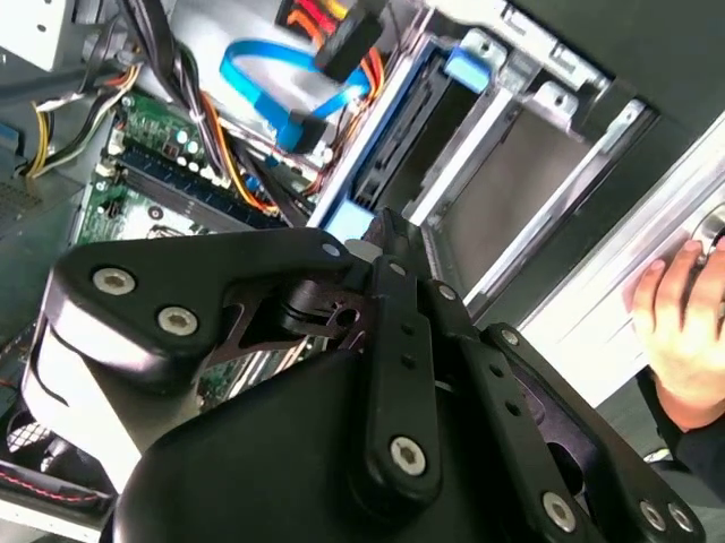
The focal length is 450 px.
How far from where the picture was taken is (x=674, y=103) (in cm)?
15.6

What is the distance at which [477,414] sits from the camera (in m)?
0.09

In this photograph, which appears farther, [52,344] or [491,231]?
[491,231]

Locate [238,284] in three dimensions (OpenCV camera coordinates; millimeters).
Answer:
(-25, 3, 91)

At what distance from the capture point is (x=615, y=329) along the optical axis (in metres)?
0.42

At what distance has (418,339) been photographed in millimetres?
95

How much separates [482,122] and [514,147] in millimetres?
122

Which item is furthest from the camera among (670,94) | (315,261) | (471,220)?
(471,220)

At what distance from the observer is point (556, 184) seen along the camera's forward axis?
21.8 centimetres

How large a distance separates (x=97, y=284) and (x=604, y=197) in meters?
0.17

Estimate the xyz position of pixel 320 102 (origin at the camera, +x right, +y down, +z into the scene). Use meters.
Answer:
(-0.030, -0.120, 0.324)

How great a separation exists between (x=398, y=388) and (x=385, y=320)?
0.02 meters

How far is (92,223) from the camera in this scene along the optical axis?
360 mm

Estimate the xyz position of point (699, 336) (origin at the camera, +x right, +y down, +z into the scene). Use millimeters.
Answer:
(267, 54, 350)

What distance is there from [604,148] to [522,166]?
9.7cm

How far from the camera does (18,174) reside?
325 millimetres

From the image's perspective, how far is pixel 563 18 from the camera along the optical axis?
5.69 inches

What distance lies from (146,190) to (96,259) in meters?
0.29

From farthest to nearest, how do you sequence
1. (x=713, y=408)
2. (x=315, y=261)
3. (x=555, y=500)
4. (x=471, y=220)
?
(x=713, y=408), (x=471, y=220), (x=315, y=261), (x=555, y=500)

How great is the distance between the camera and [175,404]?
7.3 cm

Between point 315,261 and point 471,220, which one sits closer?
point 315,261

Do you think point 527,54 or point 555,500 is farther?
point 527,54

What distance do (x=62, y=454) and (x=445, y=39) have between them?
369mm
